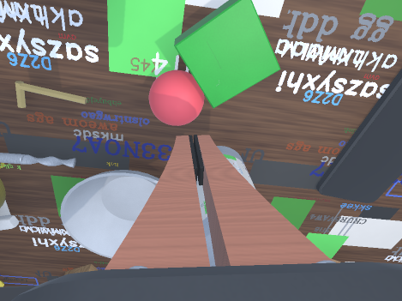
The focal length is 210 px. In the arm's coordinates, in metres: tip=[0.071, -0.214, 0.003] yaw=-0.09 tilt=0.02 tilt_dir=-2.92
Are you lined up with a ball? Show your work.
Ball: pixel (175, 98)
Going straight down, the gripper lands at: (189, 115)
Error right in the picture: about -0.009 m
Error up in the picture: about 0.013 m
Picture right, in the arm's axes = (cos(yaw), sin(yaw)) = (cos(-0.09), sin(-0.09)) = (0.996, -0.090)
Picture up, in the arm's axes = (-sin(yaw), cos(yaw)) = (0.090, 0.996)
Move = error right * picture right + error up * picture up = -0.009 * (0.996, -0.090) + 0.013 * (0.090, 0.996) = (-0.008, 0.014) m
New position = tip + move = (0.071, -0.214) + (-0.008, 0.014) = (0.063, -0.200) m
Length of the move = sqrt((-0.008)^2 + 0.014^2) = 0.016 m
Lined up (within 0.02 m)? 0.016 < 0.02, so yes
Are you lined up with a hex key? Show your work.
Hex key: pixel (43, 91)
Going straight down, the gripper lands at: (189, 115)
Error right in the picture: about -0.122 m
Error up in the picture: about 0.008 m
Picture right, in the arm's axes = (cos(yaw), sin(yaw)) = (cos(-0.09), sin(-0.09)) = (0.996, -0.090)
Picture up, in the arm's axes = (-sin(yaw), cos(yaw)) = (0.090, 0.996)
Move = error right * picture right + error up * picture up = -0.122 * (0.996, -0.090) + 0.008 * (0.090, 0.996) = (-0.121, 0.019) m
New position = tip + move = (0.071, -0.214) + (-0.121, 0.019) = (-0.050, -0.195) m
Length of the move = sqrt((-0.121)^2 + 0.019^2) = 0.122 m
Lined up (within 0.02 m)? 0.122 >= 0.02, so no
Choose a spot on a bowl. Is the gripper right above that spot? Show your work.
Bowl: pixel (105, 208)
Going straight down, the gripper lands at: (189, 115)
Error right in the picture: about -0.093 m
Error up in the picture: about -0.135 m
Picture right, in the arm's axes = (cos(yaw), sin(yaw)) = (cos(-0.09), sin(-0.09)) = (0.996, -0.090)
Picture up, in the arm's axes = (-sin(yaw), cos(yaw)) = (0.090, 0.996)
Move = error right * picture right + error up * picture up = -0.093 * (0.996, -0.090) + (-0.135) * (0.090, 0.996) = (-0.105, -0.126) m
New position = tip + move = (0.071, -0.214) + (-0.105, -0.126) = (-0.034, -0.340) m
Length of the move = sqrt((-0.105)^2 + (-0.126)^2) = 0.164 m
Lined up (within 0.02 m)? 0.164 >= 0.02, so no
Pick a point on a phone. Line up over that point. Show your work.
Phone: pixel (392, 133)
Going straight down, the gripper lands at: (189, 115)
Error right in the picture: about 0.189 m
Error up in the picture: about -0.034 m
Picture right, in the arm's axes = (cos(yaw), sin(yaw)) = (cos(-0.09), sin(-0.09)) = (0.996, -0.090)
Picture up, in the arm's axes = (-sin(yaw), cos(yaw)) = (0.090, 0.996)
Move = error right * picture right + error up * picture up = 0.189 * (0.996, -0.090) + (-0.034) * (0.090, 0.996) = (0.185, -0.051) m
New position = tip + move = (0.071, -0.214) + (0.185, -0.051) = (0.256, -0.265) m
Length of the move = sqrt(0.185^2 + (-0.051)^2) = 0.192 m
Lined up to begin with (within 0.02 m)? 0.192 >= 0.02, so no
